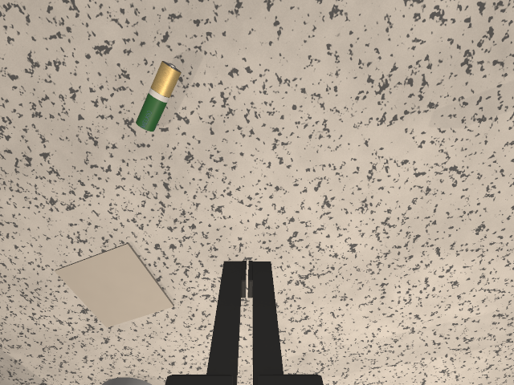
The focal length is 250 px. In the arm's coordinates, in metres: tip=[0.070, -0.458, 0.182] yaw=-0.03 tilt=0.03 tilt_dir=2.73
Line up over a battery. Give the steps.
Battery: pixel (158, 96)
Spot straight below the gripper: (252, 193)
Gap right in the image ≈ -0.068 m
Gap up in the image ≈ 0.080 m
Image right, in the arm's axes = (cos(yaw), sin(yaw)) = (cos(-0.03), sin(-0.03)) = (1.000, -0.030)
Image up, in the arm's axes = (-sin(yaw), cos(yaw)) = (0.030, 1.000)
Move = gap right × image right + gap up × image up = -0.068 × (1.000, -0.030) + 0.080 × (0.030, 1.000) = (-0.066, 0.082) m
Goal = tip + move = (0.070, -0.458) + (-0.066, 0.082) = (0.004, -0.376) m
Distance to move = √((-0.066)² + 0.082²) = 0.105 m
Lined up before moving (within 0.02 m)? 0.105 ≥ 0.02, so no
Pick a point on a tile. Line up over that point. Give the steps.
Tile: pixel (116, 285)
Spot straight below the gripper: (252, 193)
Gap right in the image ≈ -0.143 m
Gap up in the image ≈ -0.111 m
Image right, in the arm's axes = (cos(yaw), sin(yaw)) = (cos(-0.03), sin(-0.03)) = (1.000, -0.030)
Image up, in the arm's axes = (-sin(yaw), cos(yaw)) = (0.030, 1.000)
Move = gap right × image right + gap up × image up = -0.143 × (1.000, -0.030) + (-0.111) × (0.030, 1.000) = (-0.146, -0.107) m
Goal = tip + move = (0.070, -0.458) + (-0.146, -0.107) = (-0.076, -0.565) m
Distance to move = √((-0.146)² + (-0.107)²) = 0.181 m
Lined up before moving (within 0.02 m)? 0.181 ≥ 0.02, so no
